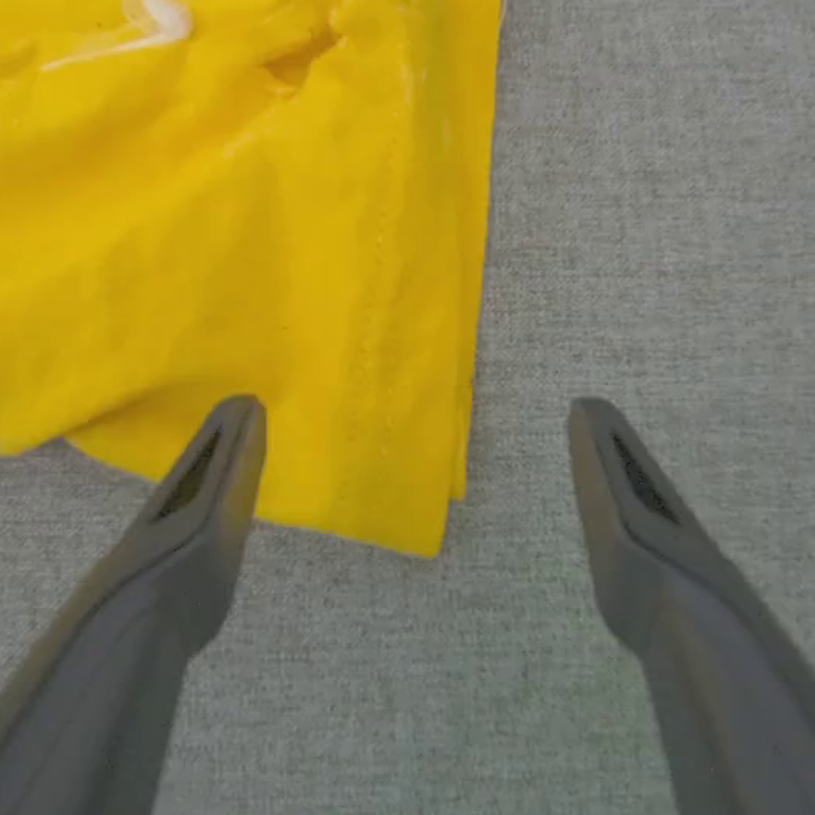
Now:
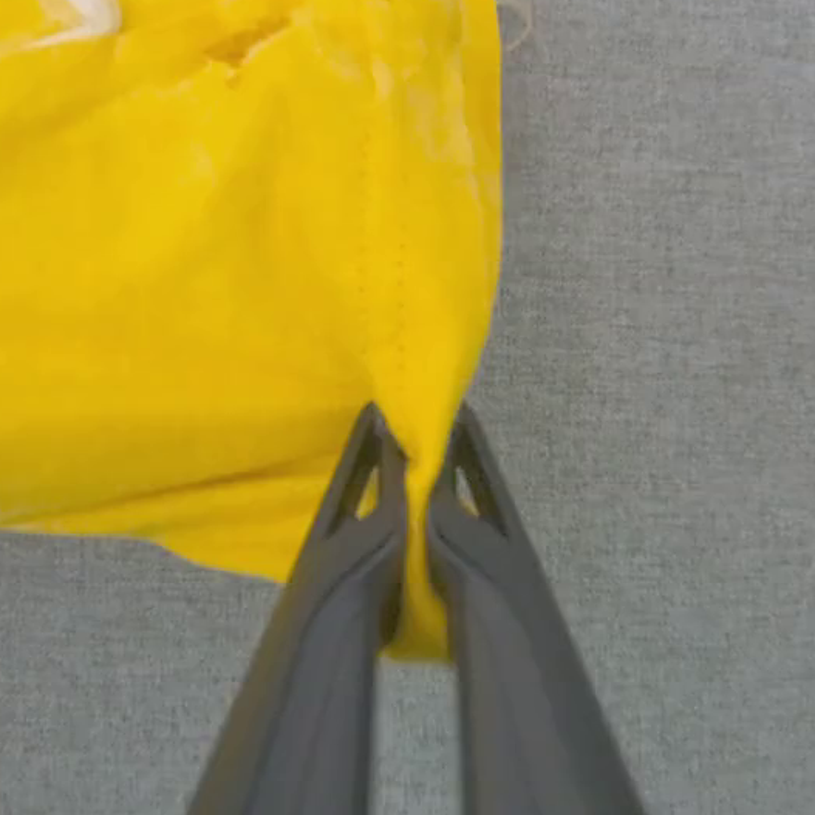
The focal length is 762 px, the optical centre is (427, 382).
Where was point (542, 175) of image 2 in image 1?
[729, 310]
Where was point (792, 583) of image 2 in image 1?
out of view
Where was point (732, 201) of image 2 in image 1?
out of view
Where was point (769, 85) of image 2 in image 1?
out of view
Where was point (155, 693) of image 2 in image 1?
out of view
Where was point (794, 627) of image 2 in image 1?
out of view
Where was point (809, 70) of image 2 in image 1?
out of view
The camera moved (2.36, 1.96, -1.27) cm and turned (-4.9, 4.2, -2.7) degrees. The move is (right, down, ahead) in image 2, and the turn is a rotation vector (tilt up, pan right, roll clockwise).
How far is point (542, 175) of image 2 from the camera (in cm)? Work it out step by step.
Match in image 1: (729, 310)
Lens distortion: small
With the camera's turn undone = (729, 310) rotated by (4.9, -4.2, 2.7) degrees = (673, 259)
Shift in x = 673 - 542 = 131 px
Pixels from centre = 673 - 427 = 246 px
Depth = (focal length * move right - pixels from centre * move ahead) / shift = (762 * 2.36 - 246 * (-1.27)) / 131 = (1798.32 - (-312.42)) / 131 = 2110.74 / 131 = 16.1 cm
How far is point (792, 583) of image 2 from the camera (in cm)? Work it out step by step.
Match in image 1: out of view, so can't triangulate
Depth by eye ≈ 15.7 cm
